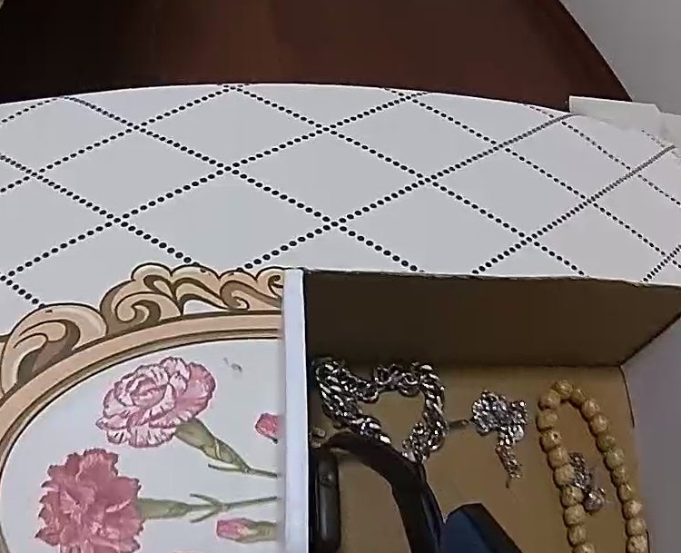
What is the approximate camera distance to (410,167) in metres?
0.299

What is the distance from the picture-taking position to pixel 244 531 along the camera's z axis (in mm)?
189

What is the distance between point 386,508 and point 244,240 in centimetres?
13.5

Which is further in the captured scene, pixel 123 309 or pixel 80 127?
pixel 80 127

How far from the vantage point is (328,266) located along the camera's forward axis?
257mm

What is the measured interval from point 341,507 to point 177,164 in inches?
7.34

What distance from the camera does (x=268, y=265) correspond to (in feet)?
0.827

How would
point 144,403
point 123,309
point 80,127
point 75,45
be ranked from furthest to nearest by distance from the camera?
point 75,45, point 80,127, point 123,309, point 144,403

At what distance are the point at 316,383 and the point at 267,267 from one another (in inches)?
2.41

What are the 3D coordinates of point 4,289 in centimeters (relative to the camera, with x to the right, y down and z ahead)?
(-15.5, 0.3, 22.5)

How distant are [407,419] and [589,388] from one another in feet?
0.311

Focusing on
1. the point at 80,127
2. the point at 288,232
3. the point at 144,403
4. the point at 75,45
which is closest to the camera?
the point at 144,403

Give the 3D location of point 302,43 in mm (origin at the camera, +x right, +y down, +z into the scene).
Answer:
(-57, -478, 1073)

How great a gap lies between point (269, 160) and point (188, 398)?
13.4 centimetres

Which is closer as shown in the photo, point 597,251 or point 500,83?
point 597,251

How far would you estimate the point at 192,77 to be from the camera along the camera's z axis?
0.976m

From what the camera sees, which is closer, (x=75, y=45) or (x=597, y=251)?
(x=597, y=251)

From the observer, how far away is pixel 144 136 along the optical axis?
286 mm

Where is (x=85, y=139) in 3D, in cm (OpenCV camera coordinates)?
(-13.7, -8.0, 28.0)

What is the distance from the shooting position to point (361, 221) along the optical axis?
0.274 metres

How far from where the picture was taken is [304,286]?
6.95 inches

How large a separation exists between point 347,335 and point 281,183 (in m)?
0.105

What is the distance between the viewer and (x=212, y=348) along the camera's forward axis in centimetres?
22.7
